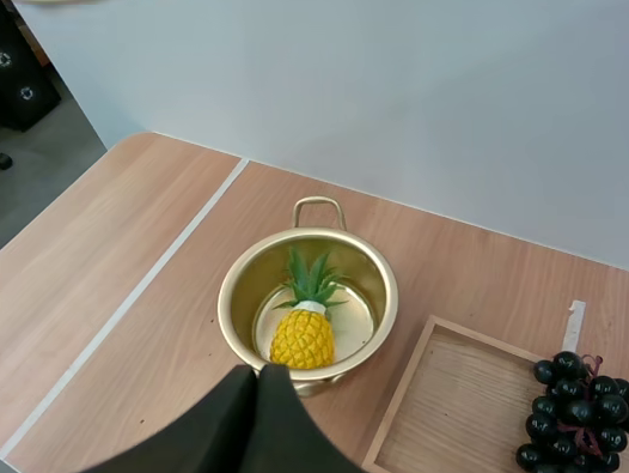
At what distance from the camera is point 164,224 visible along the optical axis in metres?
0.602

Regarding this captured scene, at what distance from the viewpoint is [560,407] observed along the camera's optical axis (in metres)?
0.361

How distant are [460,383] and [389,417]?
0.078m

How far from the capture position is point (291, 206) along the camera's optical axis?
59.7cm

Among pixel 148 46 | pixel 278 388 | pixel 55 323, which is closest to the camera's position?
pixel 278 388

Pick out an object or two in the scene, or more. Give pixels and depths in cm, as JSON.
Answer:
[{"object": "pot", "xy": [240, 308], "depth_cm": 45.3}]

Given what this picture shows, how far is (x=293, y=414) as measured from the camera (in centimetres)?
8.7

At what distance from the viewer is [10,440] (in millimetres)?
437

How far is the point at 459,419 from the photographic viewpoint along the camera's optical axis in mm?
399

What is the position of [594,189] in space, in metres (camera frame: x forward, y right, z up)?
(0.433, 0.263, 0.044)

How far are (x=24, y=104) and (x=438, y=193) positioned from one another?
2105 mm

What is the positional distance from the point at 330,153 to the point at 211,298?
0.226 m

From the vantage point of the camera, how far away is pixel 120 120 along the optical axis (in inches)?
29.71

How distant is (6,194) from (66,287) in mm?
1532

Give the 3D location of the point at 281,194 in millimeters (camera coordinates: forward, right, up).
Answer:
(614, -43, 54)

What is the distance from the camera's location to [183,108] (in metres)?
0.648

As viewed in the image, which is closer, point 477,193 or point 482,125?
point 482,125

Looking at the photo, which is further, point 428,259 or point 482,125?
point 428,259
